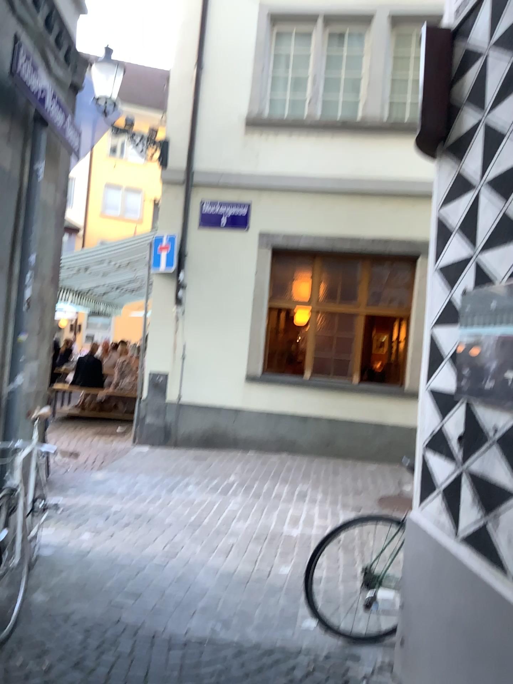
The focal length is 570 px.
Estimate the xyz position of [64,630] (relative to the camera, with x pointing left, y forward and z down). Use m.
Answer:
(0.91, 2.69, 1.40)

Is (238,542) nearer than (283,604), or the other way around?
(283,604)

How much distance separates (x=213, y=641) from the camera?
274 centimetres

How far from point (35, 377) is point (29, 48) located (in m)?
1.84

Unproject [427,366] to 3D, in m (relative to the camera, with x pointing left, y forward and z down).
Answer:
(-0.76, 2.50, 0.14)

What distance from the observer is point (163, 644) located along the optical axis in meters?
2.66

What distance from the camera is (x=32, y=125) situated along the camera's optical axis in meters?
3.30

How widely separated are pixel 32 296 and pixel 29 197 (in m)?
0.58

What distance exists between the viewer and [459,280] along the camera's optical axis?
7.29 ft

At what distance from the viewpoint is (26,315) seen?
3.30 metres

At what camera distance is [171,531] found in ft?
14.3

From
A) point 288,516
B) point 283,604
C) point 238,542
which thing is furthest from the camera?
point 288,516

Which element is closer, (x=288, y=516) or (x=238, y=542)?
(x=238, y=542)

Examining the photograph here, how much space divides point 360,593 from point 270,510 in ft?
5.52

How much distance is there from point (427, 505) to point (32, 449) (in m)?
1.89

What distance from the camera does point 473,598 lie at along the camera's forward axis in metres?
1.88

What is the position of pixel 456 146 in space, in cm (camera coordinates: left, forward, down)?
(-83, 236, -78)

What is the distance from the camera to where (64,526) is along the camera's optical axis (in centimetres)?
421

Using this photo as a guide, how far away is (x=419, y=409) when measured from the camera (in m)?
2.53

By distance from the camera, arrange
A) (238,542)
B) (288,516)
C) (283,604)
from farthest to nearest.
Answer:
(288,516) > (238,542) > (283,604)

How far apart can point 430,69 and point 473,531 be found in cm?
199

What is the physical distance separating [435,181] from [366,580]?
7.20 feet
